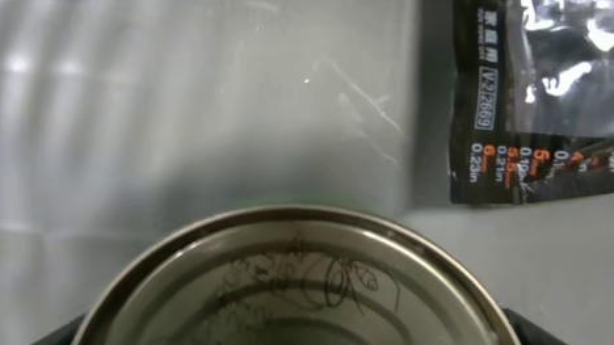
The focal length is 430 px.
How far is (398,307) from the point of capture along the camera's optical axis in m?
0.067

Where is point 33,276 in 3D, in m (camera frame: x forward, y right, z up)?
(0.098, -0.065, -0.025)

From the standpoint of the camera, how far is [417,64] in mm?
97

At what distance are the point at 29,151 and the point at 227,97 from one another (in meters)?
0.048

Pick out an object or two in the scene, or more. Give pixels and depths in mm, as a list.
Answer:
- round metal can (299, 314): 67 mm
- dark foil pouch (589, 64): 84 mm

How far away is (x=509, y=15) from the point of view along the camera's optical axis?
0.083 metres

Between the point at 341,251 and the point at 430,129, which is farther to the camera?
the point at 430,129

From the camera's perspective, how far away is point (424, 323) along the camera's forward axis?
67mm

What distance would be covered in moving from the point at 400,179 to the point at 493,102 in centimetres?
2.6

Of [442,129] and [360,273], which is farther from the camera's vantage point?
[442,129]

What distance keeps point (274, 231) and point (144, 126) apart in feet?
0.159

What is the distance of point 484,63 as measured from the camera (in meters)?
0.082

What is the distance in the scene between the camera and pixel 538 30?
84 mm

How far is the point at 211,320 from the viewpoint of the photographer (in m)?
0.067

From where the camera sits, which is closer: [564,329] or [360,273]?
[360,273]

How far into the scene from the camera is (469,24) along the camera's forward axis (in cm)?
8.2

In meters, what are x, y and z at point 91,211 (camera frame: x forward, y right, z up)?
(0.098, -0.050, -0.009)

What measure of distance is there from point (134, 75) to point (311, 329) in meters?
0.069
